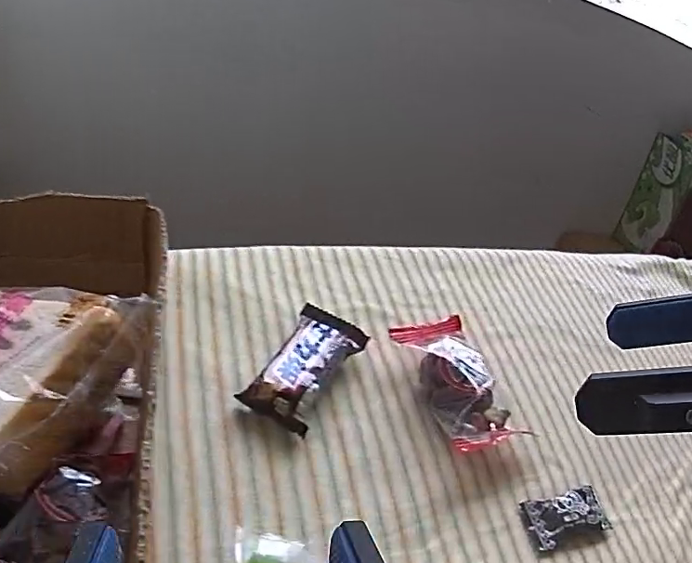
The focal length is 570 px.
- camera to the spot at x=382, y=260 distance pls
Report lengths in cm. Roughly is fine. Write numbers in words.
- Thirty-nine centimetres.
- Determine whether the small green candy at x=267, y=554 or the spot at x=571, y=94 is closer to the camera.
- The small green candy at x=267, y=554.
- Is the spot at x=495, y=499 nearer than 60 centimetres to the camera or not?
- Yes.
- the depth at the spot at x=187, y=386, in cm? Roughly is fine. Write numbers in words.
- Twenty-seven centimetres.
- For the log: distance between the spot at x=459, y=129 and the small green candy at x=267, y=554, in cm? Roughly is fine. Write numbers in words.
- Seventy-six centimetres.
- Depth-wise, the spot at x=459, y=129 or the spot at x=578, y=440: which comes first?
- The spot at x=578, y=440.
